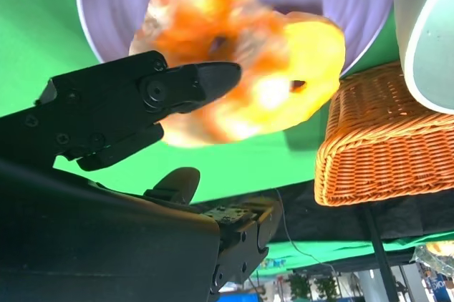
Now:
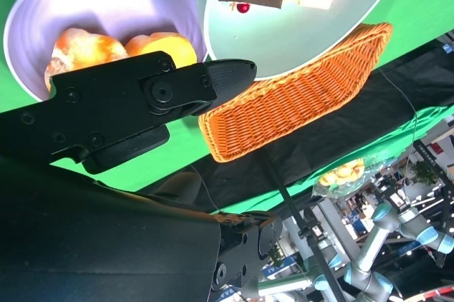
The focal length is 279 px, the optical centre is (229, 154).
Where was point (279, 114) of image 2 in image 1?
[424, 162]
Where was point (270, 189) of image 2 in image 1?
[361, 237]
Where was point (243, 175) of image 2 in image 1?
[331, 211]
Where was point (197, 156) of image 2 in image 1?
[289, 181]
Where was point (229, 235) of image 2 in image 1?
on the gripper
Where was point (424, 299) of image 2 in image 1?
out of view
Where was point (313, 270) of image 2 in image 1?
out of view
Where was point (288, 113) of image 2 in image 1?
[438, 163]
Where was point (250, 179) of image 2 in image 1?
[338, 219]
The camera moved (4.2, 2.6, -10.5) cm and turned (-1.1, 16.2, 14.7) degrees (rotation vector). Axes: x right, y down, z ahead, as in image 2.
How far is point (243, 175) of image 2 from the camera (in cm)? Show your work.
In image 1: (331, 211)
Lens distortion: small
Without the rotation = (331, 211) rotated by (1.1, -16.2, -14.7) degrees = (258, 186)
Disparity in x = 258 - 243 = 15 px
Pixels from centre = 258 - 229 = 29 px
Depth = (focal length * move right - pixels from centre * move ahead) / disparity = (279 * 4.2 - 29 * (-10.5)) / 15 = (1171.8 - (-304.5)) / 15 = 1476.3 / 15 = 98.4 cm
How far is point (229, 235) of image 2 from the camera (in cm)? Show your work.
In image 1: it moves with the camera, so can't triangulate
Estimated depth ~ 10.2 cm
